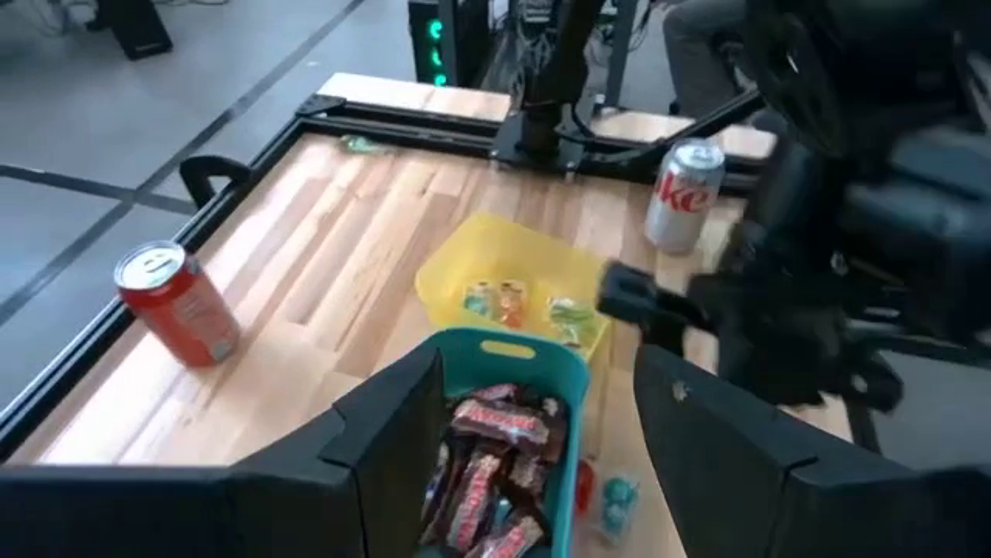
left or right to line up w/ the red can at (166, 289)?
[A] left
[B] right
[A] left
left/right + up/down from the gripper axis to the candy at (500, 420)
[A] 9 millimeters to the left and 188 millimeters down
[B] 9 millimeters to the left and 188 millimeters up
[A] 9 millimeters to the left and 188 millimeters down
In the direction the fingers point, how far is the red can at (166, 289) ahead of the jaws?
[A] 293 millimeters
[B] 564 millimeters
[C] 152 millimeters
[A] 293 millimeters
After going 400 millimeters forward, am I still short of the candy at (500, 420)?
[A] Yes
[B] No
[B] No
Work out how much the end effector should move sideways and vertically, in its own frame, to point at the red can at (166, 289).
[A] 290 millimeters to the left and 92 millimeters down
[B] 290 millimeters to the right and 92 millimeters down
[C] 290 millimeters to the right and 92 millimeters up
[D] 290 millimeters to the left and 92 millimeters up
[A] 290 millimeters to the left and 92 millimeters down
